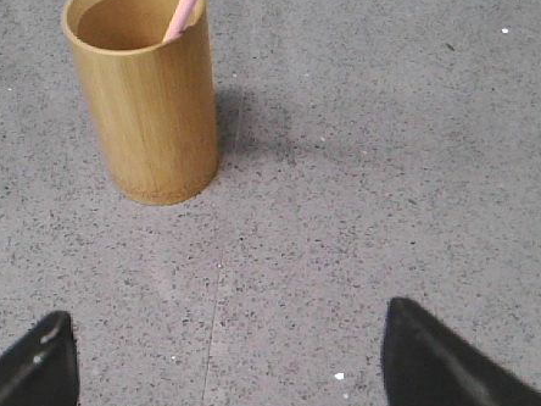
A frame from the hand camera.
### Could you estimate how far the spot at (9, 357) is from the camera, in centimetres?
9.1

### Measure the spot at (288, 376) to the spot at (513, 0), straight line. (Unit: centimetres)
40.8

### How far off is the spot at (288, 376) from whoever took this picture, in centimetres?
33.1

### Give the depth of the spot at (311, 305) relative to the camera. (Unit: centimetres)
35.8

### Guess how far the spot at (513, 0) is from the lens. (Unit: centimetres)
55.2

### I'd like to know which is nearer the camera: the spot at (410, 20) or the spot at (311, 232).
spot at (311, 232)

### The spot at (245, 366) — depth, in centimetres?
33.4

